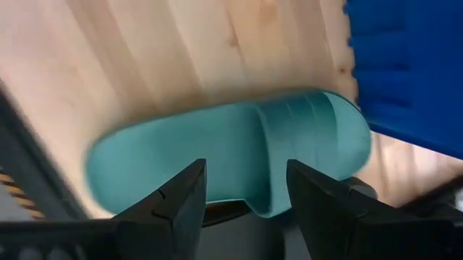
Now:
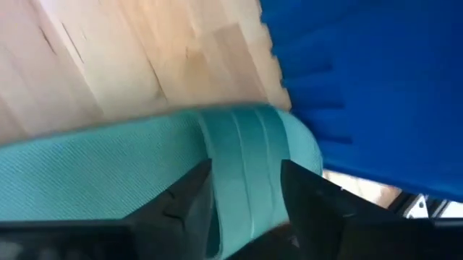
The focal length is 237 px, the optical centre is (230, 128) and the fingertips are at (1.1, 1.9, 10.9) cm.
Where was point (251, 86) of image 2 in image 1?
[318, 46]
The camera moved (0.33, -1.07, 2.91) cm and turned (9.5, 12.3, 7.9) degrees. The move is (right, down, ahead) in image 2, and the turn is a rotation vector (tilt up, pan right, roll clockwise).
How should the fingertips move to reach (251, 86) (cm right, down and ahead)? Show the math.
Match in image 1: (318, 46)
Lens distortion: small
Without the rotation = (318, 46) rotated by (-9.5, -12.3, -7.9) degrees = (253, 84)
Disparity in x = 253 - 251 = 2 px, too small to triangulate
Depth by eye ≈ 20.3 cm
Right of the camera = (x - centre x) × depth / focal length = (251 - 230) × 20.3 / 237 = 1.8 cm
Down from the camera = (y - centre y) × depth / focal length = (86 - 128) × 20.3 / 237 = -3.6 cm
From the fingertips = (right, down, depth) - fingertips = (1.8, -3.6, 20.3) - (1.1, 1.9, 10.9) = (0.7, -5.5, 9.4) cm
Between the fingers? no
